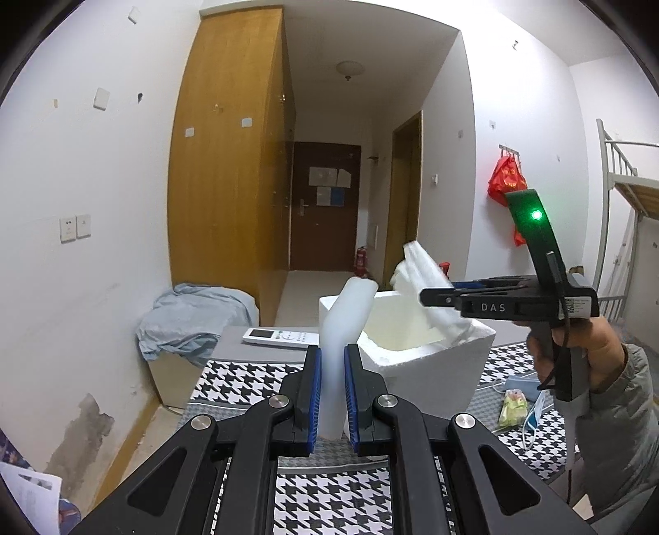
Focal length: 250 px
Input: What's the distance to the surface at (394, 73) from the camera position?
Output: 188.4 cm from the camera.
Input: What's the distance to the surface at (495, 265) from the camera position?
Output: 145.3 cm from the camera.
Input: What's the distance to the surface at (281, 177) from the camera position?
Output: 244.5 cm from the camera.
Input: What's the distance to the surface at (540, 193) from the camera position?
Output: 132.3 cm from the camera.
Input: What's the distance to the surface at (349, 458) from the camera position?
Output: 26.8 cm from the camera.
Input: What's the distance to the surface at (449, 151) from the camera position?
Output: 152.5 cm from the camera.
